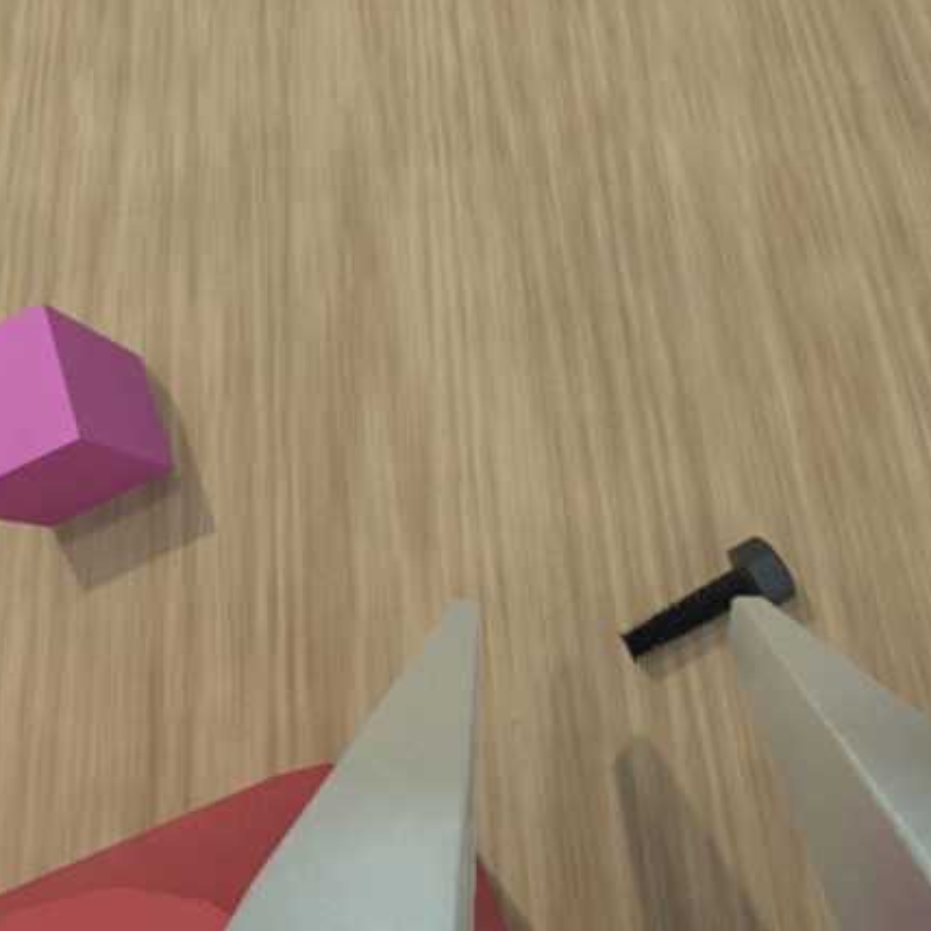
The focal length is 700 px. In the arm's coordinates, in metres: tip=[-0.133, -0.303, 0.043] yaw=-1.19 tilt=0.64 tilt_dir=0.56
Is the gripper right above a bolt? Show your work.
Bolt: at (716, 599)
Spot straight below the gripper: (601, 616)
Offset right in the picture ≈ 0.024 m
Offset up in the picture ≈ 0.003 m
Picture right, in the arm's axes = (cos(yaw), sin(yaw)) = (cos(-1.19), sin(-1.19)) = (0.372, -0.928)
Picture up, in the arm's axes = (-sin(yaw), cos(yaw)) = (0.928, 0.372)
Move = offset right × picture right + offset up × picture up = 0.024 × (0.372, -0.928) + 0.003 × (0.928, 0.372) = (0.012, -0.021) m
Goal = tip + move = (-0.133, -0.303) + (0.012, -0.021) = (-0.121, -0.324) m
Distance to move = √(0.012² + (-0.021)²) = 0.024 m
Lined up (within 0.02 m)? 0.024 ≥ 0.02, so no
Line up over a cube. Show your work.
Cube: at (33, 420)
Spot straight below the gripper: (601, 616)
Offset right in the picture ≈ -0.120 m
Offset up in the picture ≈ 0.043 m
Picture right, in the arm's axes = (cos(yaw), sin(yaw)) = (cos(-1.19), sin(-1.19)) = (0.372, -0.928)
Picture up, in the arm's axes = (-sin(yaw), cos(yaw)) = (0.928, 0.372)
Move = offset right × picture right + offset up × picture up = -0.120 × (0.372, -0.928) + 0.043 × (0.928, 0.372) = (-0.005, 0.127) m
Goal = tip + move = (-0.133, -0.303) + (-0.005, 0.127) = (-0.138, -0.176) m
Distance to move = √((-0.005)² + 0.127²) = 0.127 m
Lined up before moving (within 0.02 m)? 0.127 ≥ 0.02, so no
